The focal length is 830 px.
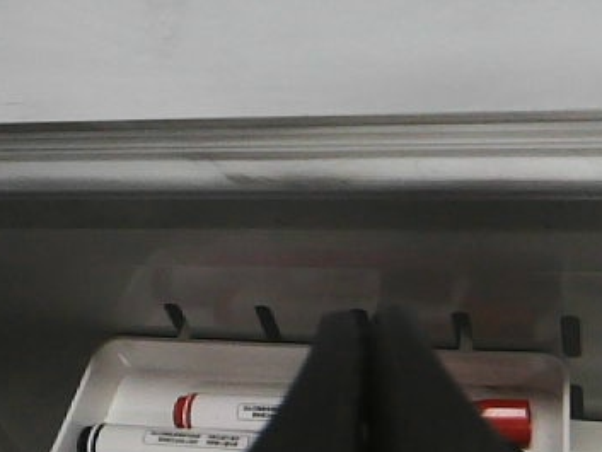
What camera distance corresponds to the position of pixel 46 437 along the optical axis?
0.465m

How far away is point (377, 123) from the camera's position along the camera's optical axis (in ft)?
0.701

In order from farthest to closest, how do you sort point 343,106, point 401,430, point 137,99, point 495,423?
point 495,423 > point 137,99 > point 343,106 > point 401,430

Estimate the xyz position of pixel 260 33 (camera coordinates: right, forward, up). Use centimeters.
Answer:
(-1.1, 22.5, 5.2)

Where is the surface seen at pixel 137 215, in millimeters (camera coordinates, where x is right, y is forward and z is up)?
(-47, 247, 3)

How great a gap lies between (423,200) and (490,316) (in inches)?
5.35

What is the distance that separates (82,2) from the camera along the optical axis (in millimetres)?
240

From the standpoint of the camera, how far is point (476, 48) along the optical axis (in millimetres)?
208

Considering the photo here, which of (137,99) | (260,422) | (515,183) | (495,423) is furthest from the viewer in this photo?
(260,422)

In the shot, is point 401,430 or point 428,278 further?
point 428,278

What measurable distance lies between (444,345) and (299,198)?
0.486ft

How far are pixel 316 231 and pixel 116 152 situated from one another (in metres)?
0.060

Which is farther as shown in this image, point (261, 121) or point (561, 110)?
point (261, 121)

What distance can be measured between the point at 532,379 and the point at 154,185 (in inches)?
6.64

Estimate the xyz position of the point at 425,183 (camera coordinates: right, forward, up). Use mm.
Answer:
(31, 204, 10)

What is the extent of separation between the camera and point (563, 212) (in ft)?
0.676

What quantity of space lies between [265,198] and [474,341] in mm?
149

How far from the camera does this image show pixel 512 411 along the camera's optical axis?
31.3 cm

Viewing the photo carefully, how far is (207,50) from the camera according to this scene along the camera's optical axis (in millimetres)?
230

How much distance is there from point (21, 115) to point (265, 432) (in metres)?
0.188

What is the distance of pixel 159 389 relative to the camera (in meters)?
0.367

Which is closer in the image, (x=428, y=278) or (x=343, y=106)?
(x=343, y=106)

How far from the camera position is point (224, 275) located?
35.6 cm
